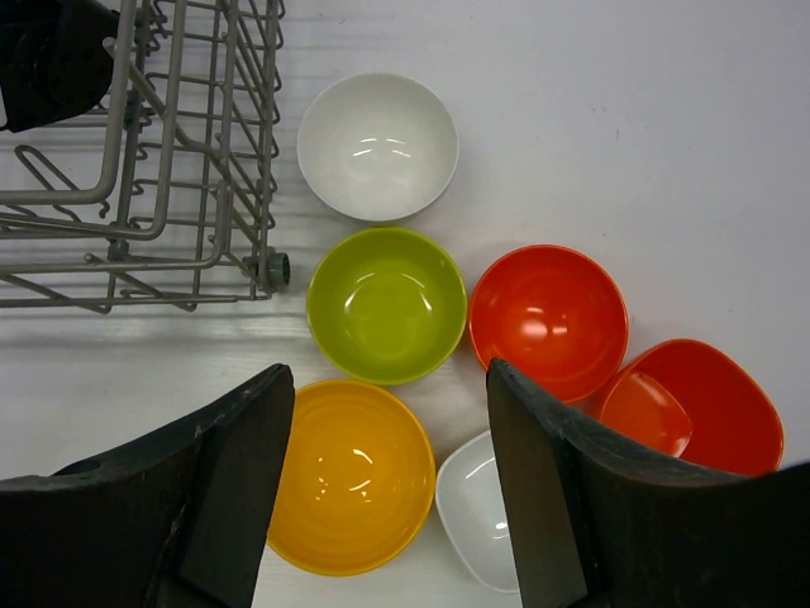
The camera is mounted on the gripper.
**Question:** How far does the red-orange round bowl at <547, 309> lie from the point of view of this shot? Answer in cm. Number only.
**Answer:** 38.0

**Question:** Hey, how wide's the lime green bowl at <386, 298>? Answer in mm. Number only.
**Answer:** 113

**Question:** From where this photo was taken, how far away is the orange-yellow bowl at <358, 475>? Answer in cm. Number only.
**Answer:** 35.7

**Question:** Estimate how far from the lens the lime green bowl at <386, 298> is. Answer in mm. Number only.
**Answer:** 395

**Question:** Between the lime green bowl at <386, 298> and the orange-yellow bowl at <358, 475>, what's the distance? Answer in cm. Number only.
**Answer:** 13.4

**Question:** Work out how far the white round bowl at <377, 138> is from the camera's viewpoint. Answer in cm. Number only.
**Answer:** 40.5

